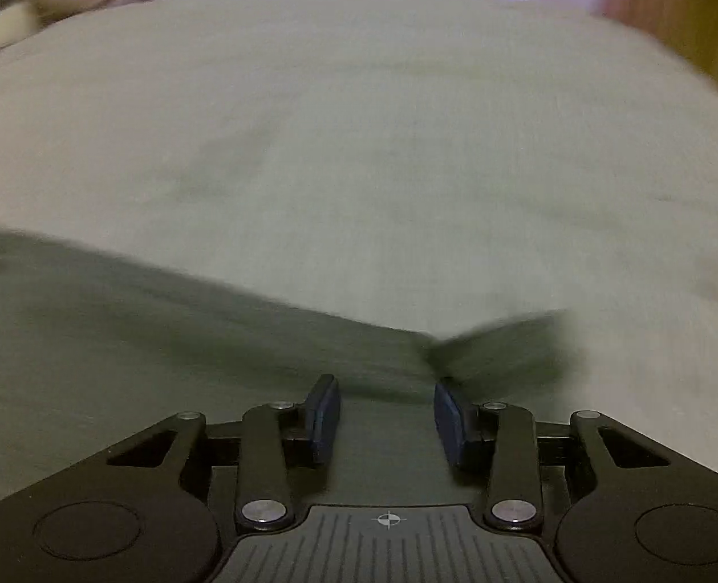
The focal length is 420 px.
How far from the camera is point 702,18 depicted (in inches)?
38.68

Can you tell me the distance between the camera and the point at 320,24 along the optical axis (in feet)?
1.769

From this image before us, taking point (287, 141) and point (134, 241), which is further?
point (287, 141)

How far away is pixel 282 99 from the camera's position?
0.336m

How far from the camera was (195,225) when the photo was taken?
21.6cm

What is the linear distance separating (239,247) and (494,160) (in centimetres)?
17.3

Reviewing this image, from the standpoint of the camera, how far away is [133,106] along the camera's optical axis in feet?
1.162

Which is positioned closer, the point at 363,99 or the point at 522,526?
the point at 522,526

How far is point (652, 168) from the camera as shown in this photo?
0.889 feet

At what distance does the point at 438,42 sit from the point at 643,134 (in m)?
0.290

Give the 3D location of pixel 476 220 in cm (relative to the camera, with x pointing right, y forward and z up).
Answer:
(6.2, 21.8, 3.8)

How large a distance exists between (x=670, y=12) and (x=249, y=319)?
6.004 feet

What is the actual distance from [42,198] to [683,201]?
47.5 centimetres

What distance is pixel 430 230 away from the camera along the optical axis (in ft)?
0.698

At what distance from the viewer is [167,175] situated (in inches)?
10.05

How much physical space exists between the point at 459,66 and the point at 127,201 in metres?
0.360

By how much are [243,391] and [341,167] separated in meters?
0.167

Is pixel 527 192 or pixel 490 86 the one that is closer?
pixel 527 192

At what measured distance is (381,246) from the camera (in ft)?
0.668

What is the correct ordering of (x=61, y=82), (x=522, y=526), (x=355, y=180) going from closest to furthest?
1. (x=522, y=526)
2. (x=355, y=180)
3. (x=61, y=82)

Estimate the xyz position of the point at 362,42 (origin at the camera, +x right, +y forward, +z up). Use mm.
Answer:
(-1, 466, 310)

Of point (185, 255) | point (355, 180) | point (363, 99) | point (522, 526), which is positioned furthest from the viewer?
point (363, 99)

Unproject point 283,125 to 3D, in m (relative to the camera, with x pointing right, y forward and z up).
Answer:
(-0.058, 0.301, 0.125)
